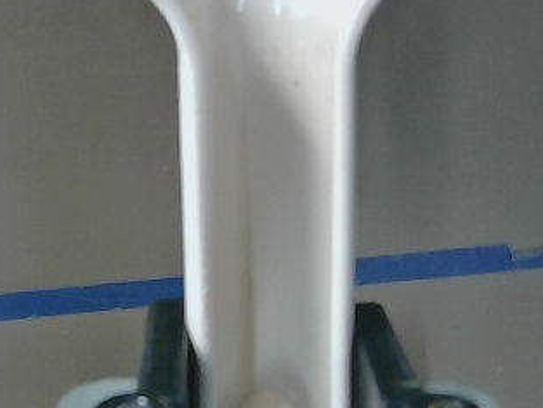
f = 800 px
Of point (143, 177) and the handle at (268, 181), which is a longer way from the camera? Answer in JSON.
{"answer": "point (143, 177)"}
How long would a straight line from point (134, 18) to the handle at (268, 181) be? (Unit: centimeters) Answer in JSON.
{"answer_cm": 9.1}
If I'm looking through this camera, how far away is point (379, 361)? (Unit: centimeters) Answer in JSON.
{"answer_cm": 13.1}
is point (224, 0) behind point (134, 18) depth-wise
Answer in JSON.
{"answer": false}
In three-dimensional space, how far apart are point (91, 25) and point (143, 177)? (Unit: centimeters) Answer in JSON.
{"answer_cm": 4.6}
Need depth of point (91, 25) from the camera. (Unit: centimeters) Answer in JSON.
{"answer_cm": 21.5}
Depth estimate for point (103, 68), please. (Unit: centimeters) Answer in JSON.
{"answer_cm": 21.9}
